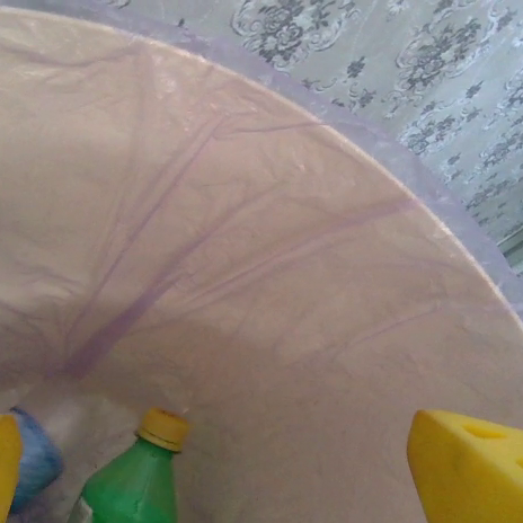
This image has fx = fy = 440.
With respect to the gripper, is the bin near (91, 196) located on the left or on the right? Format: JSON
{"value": "left"}
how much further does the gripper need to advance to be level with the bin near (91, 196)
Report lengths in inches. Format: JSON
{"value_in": 5.0}
